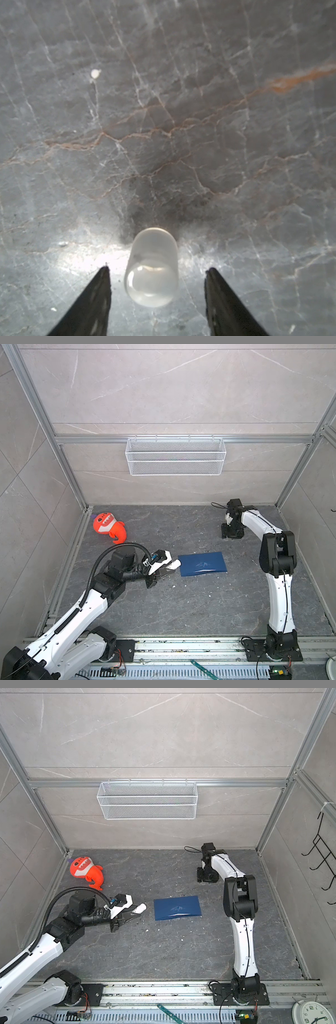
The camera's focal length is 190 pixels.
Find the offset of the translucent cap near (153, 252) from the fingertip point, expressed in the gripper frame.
left: 0.1 in, then up: 0.7 in, then back: 0.0 in
